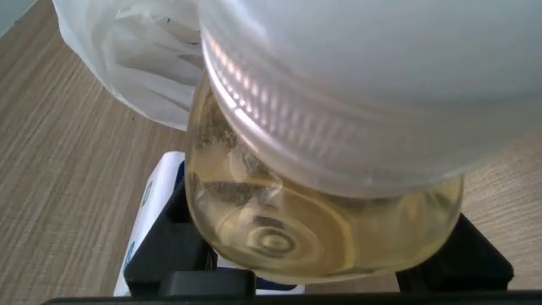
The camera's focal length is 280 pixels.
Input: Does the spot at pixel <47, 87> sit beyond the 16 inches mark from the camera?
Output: no
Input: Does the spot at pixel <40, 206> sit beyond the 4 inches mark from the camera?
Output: yes
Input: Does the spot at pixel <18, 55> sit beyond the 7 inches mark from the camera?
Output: yes
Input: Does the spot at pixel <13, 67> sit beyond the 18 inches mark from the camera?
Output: no
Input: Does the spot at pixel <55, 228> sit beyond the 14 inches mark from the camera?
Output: no
